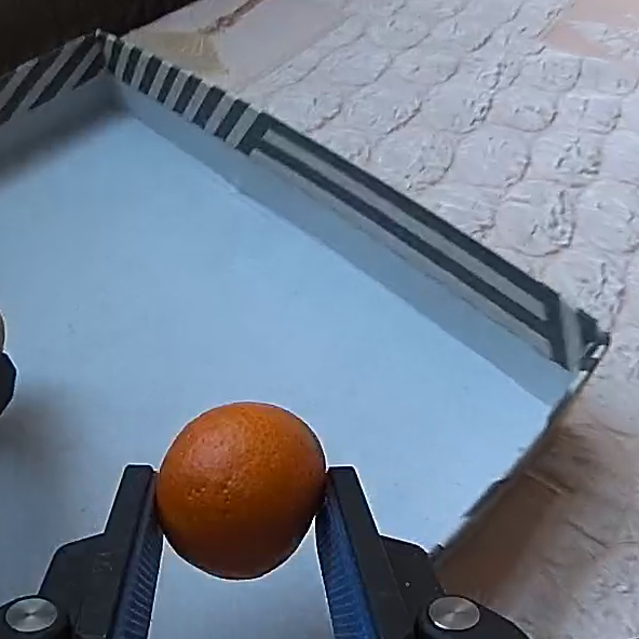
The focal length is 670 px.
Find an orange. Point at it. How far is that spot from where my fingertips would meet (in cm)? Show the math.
Where the fingertips would meet: at (230, 502), depth ≈ 12.9 cm
Orange: at (242, 476), depth ≈ 10.3 cm
Ahead = object depth - fingertip depth = 10.3 - 12.9 = -2.6 cm
Right of the fingertips ≈ 0.2 cm
Down from the fingertips ≈ -1.2 cm
Total distance = √(ahead² + right² + down²) = √((-2.6)² + 0.2² + (-1.2)²) = 2.9 cm
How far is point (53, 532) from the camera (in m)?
0.158
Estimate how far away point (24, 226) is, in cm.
23.0
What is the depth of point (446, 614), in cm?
7.4
